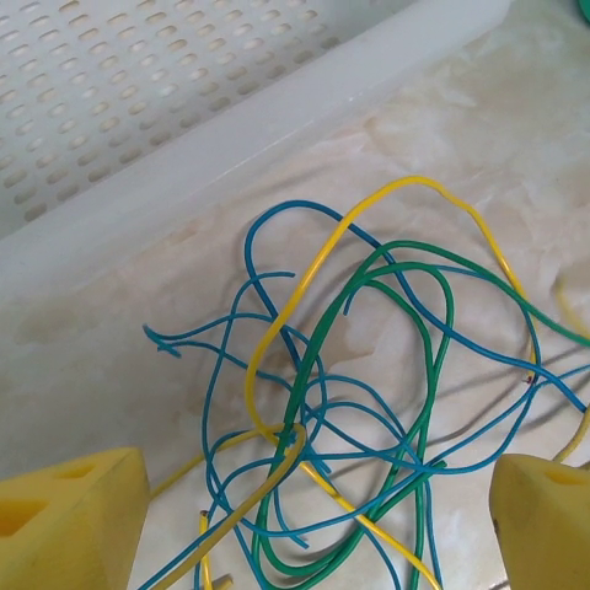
[INFO] fingertip-to-white perforated plastic basket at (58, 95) distance: 0.22 m.
